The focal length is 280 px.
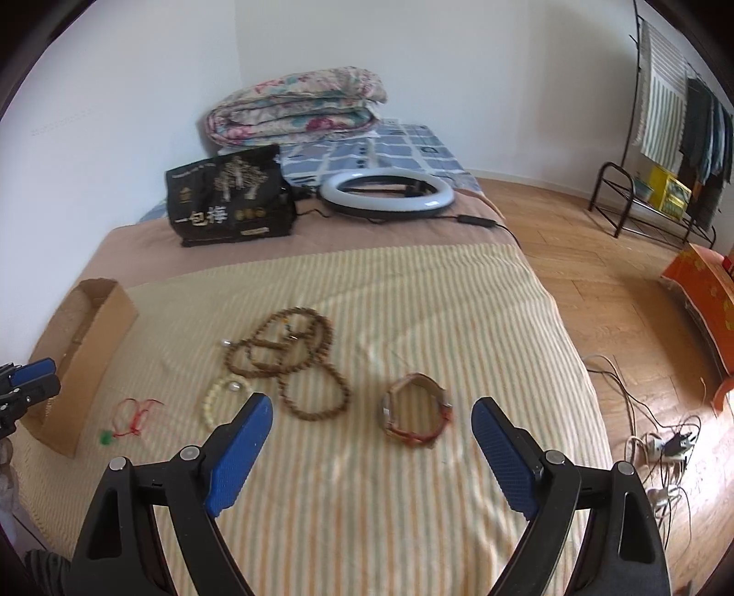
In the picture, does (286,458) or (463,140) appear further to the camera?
(463,140)

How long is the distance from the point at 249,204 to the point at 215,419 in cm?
32.2

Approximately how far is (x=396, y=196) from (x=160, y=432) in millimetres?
526

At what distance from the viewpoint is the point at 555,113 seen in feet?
3.497

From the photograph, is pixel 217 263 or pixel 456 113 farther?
pixel 456 113

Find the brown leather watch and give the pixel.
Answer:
[415, 415]

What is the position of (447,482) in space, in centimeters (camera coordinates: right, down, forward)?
(6.0, 12.6, 18.4)

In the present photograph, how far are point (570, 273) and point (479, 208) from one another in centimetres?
68.3

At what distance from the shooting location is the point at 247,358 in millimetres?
262

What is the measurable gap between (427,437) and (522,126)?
178.9 centimetres

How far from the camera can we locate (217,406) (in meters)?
0.230

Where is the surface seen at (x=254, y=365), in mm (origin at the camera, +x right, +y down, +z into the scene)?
(-109, 44, 250)

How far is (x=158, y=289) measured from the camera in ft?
1.160

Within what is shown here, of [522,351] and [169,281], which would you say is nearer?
[522,351]

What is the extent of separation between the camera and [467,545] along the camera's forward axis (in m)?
0.147

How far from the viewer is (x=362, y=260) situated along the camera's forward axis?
364mm

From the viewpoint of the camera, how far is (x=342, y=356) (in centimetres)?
26.5

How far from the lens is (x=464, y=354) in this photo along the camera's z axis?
0.866ft
